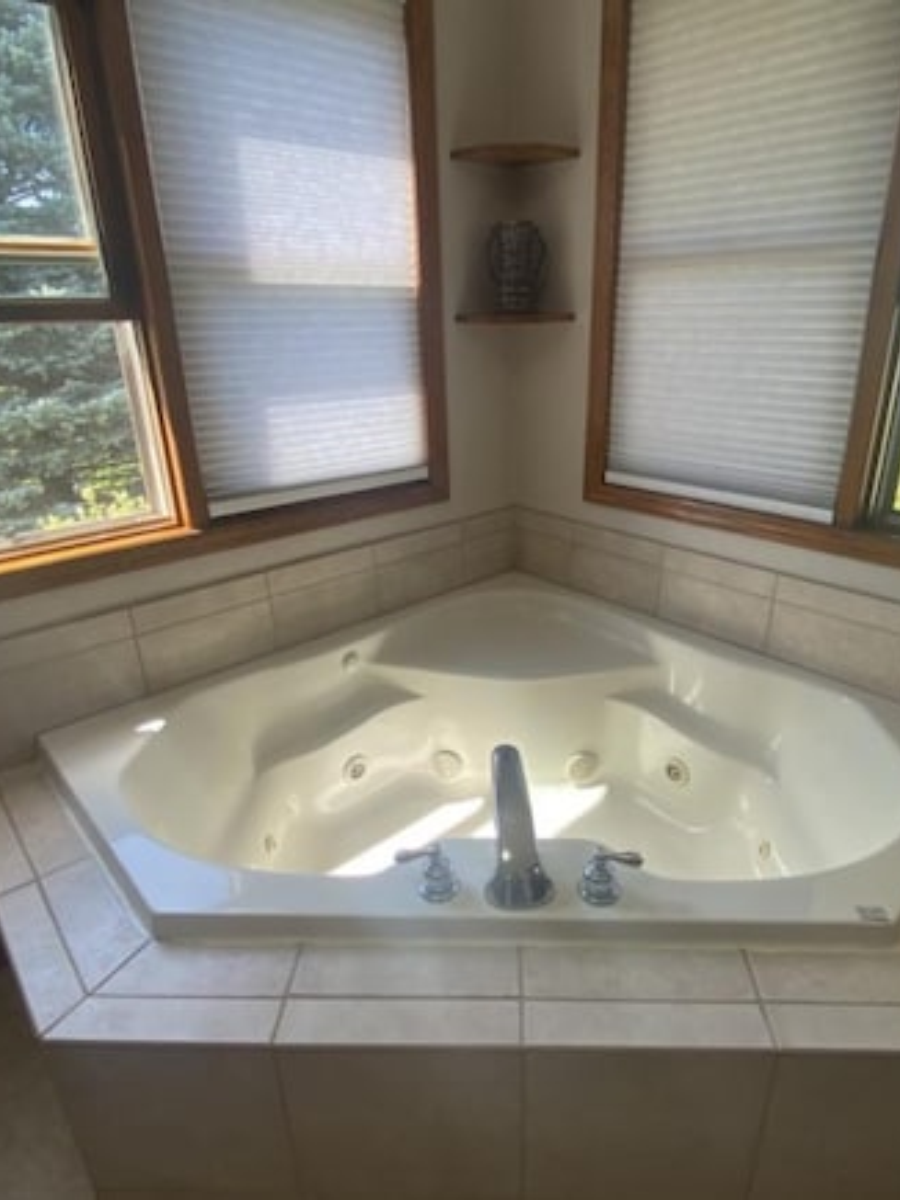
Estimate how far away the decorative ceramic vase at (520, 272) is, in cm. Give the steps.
Opposite edges: (517, 219), (517, 313)
Real size ≈ 27.7 cm
Apparent size = 313 - 219 = 94 px
Focal length ≈ 750 px
Depth = focal length * real size / apparent size = 750 * 27.7 / 94 = 221.0 cm
